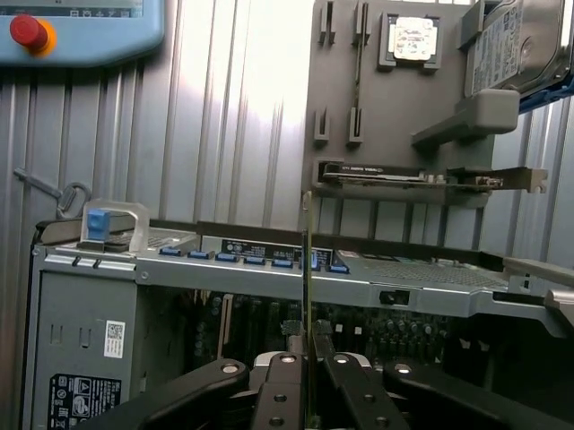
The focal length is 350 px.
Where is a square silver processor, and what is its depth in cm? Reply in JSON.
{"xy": [413, 35], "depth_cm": 36.7}
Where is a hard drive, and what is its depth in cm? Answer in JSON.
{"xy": [521, 53], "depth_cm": 28.3}
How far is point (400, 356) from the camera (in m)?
0.385
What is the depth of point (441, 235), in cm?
39.6
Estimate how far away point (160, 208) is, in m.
0.396
